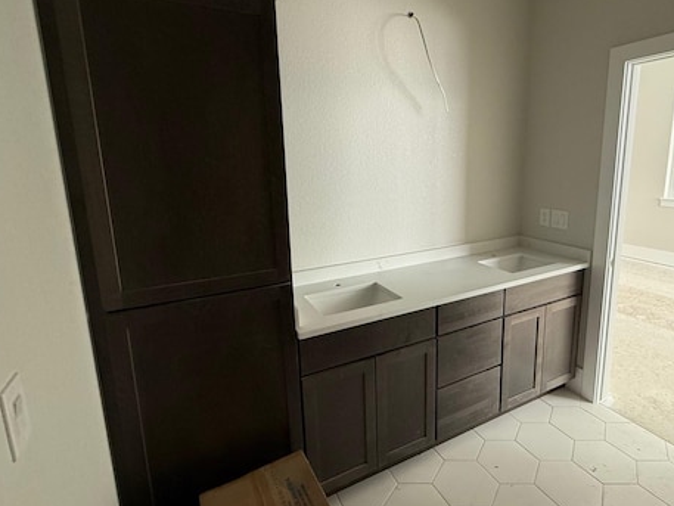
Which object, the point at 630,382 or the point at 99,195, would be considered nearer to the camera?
the point at 99,195

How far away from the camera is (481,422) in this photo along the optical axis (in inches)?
82.4

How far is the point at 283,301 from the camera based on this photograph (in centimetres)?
146

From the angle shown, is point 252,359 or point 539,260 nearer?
point 252,359

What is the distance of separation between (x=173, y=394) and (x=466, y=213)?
1851mm

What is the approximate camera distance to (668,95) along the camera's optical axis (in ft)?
13.8

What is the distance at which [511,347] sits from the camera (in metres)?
2.04

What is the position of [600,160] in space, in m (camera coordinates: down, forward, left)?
(-0.52, 1.99, -1.49)

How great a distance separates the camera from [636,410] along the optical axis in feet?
7.12

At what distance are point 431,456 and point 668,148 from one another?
4952 millimetres

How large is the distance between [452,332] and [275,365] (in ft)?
2.78

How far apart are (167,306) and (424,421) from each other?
1.29m

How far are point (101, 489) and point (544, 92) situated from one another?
2795 millimetres

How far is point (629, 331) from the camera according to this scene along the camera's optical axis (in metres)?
3.04

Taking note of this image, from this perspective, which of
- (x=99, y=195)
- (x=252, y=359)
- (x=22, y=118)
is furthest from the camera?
(x=252, y=359)

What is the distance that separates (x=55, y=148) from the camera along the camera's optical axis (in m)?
1.11

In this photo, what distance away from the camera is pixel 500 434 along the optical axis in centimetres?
209

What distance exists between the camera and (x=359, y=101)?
6.47 ft

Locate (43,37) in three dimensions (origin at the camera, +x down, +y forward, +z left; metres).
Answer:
(-0.56, 1.07, 0.75)

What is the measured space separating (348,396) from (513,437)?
1.05m

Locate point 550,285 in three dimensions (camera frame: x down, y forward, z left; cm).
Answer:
(18, 207, -121)

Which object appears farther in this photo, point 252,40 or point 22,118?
point 252,40

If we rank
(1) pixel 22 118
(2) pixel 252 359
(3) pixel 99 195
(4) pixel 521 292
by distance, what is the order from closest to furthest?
1. (1) pixel 22 118
2. (3) pixel 99 195
3. (2) pixel 252 359
4. (4) pixel 521 292
